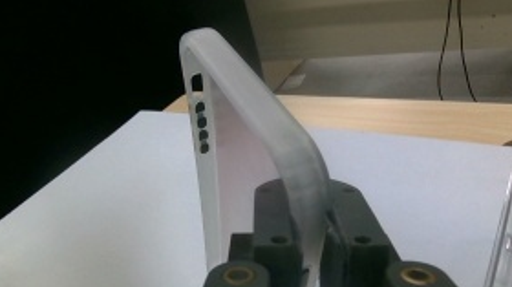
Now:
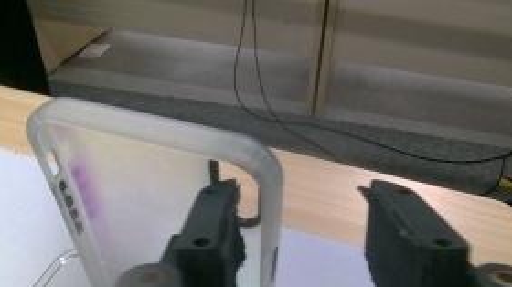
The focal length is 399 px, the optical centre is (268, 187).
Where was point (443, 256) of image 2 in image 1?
on the gripper
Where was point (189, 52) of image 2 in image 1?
[379, 67]
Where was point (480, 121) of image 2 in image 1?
out of view
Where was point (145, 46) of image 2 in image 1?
[337, 70]
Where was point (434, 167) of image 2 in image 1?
out of view
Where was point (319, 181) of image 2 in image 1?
out of view
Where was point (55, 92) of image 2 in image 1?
hidden
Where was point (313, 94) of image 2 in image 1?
out of view
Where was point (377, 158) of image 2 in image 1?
out of view
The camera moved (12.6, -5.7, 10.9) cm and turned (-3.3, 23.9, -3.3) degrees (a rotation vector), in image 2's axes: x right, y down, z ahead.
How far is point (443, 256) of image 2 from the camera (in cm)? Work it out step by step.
In image 1: it moves with the camera, so can't triangulate
Estimated depth: about 7.1 cm
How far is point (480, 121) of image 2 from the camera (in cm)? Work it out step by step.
In image 1: out of view, so can't triangulate
Estimated depth: about 157.4 cm
